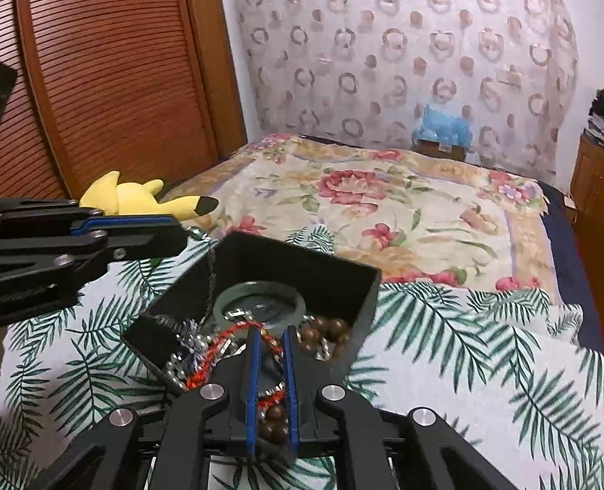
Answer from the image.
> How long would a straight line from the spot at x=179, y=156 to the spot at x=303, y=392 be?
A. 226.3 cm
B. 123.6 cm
B. 123.6 cm
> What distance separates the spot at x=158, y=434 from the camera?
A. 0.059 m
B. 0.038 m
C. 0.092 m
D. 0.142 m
A. 0.059 m
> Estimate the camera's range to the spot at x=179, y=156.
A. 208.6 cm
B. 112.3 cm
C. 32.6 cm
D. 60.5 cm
B. 112.3 cm
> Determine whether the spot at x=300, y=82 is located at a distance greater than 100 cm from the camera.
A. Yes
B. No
A. Yes
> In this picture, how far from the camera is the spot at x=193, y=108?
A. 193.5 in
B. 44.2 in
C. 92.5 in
B. 44.2 in
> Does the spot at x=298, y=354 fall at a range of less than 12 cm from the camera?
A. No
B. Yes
B. Yes
